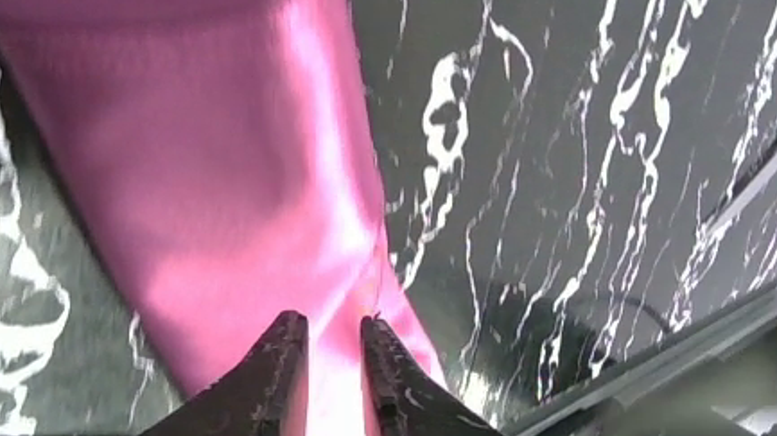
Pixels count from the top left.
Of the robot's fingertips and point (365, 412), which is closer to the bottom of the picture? point (365, 412)
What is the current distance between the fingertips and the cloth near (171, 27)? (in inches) 2.8 inches
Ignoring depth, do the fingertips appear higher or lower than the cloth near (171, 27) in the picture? lower
